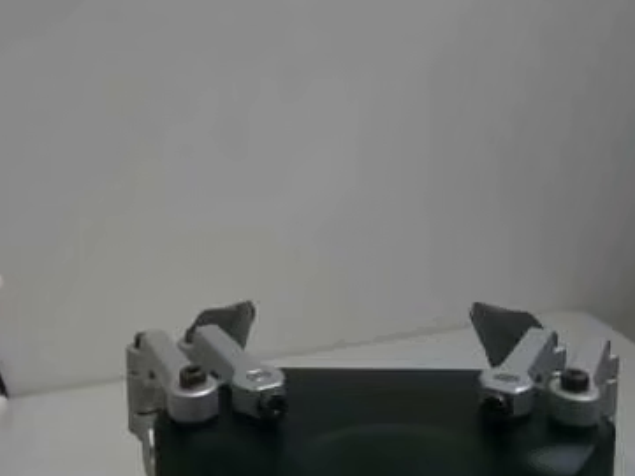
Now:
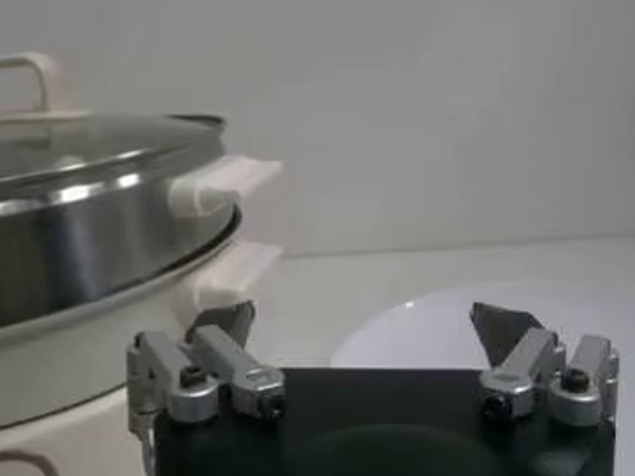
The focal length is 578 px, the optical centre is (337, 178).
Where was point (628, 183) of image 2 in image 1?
[495, 262]
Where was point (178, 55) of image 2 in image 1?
out of view
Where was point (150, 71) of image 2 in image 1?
out of view
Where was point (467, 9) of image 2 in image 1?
[305, 79]
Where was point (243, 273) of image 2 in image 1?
out of view
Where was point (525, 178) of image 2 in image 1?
[384, 264]
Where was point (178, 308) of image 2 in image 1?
out of view
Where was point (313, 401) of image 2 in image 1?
on the gripper
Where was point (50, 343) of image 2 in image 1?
out of view
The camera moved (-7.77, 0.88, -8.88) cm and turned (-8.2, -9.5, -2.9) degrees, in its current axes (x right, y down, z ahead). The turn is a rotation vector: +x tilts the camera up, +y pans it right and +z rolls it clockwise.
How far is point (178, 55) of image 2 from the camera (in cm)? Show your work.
Same point in image 1: out of view, so can't triangulate
Depth by eye ≈ 71.3 cm
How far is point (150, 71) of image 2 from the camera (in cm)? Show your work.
Same point in image 1: out of view, so can't triangulate
Depth by eye ≈ 72.1 cm
